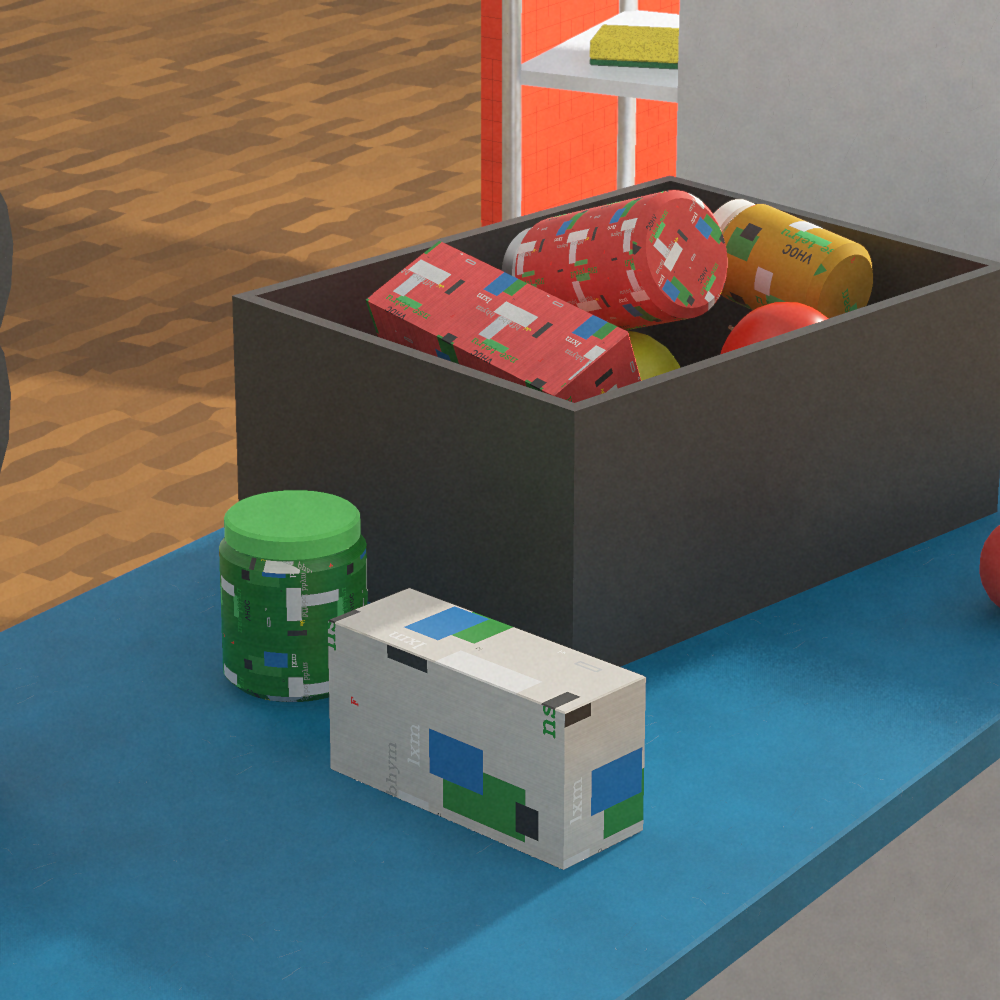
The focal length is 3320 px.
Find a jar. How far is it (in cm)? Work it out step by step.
Pixel: (287, 589)
Edge pixels: (293, 490), (293, 701)
Span in pixels = 701 - 490 = 211 px
Actual span ~ 12.5 cm
Distance from the camera = focal length * actual span / span in pixels = 3320 * 12.5 / 211 = 196.7 cm
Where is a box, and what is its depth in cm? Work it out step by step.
Pixel: (488, 726)
Edge pixels: (329, 670), (643, 788)
Span in pixels = sqrt((643 - 329)**2 + (788 - 670)**2) = 335 px
Actual span ~ 18.8 cm
Distance from the camera = focal length * actual span / span in pixels = 3320 * 18.8 / 335 = 186.3 cm
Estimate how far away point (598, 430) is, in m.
1.891
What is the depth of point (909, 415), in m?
2.097
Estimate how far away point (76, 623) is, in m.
2.020
